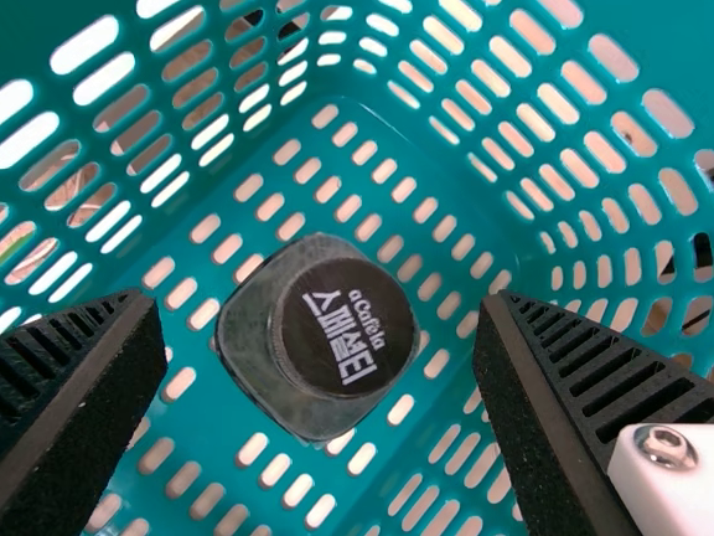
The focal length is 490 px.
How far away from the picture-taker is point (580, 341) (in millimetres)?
98

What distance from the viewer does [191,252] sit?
0.288 meters

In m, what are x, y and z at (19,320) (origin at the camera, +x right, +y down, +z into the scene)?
(-0.159, 0.025, 0.224)

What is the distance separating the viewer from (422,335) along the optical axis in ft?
1.023

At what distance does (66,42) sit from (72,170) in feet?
0.184

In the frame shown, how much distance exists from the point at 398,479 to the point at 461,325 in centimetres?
10.4

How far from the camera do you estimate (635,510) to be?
2.46 inches

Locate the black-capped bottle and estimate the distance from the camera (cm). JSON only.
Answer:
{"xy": [257, 331], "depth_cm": 15.3}

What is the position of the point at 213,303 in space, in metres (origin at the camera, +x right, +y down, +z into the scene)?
(-0.085, 0.021, 0.286)

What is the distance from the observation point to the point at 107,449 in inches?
3.59

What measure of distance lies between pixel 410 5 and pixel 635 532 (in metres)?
0.252

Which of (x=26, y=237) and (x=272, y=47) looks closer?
(x=26, y=237)

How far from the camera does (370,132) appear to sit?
12.85 inches

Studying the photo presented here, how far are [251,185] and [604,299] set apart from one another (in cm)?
21.5

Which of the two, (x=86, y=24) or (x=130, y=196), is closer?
(x=86, y=24)

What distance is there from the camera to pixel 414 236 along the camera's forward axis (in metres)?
0.322

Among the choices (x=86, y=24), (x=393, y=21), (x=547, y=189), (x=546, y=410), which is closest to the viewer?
(x=546, y=410)

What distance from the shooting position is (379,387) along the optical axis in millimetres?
131
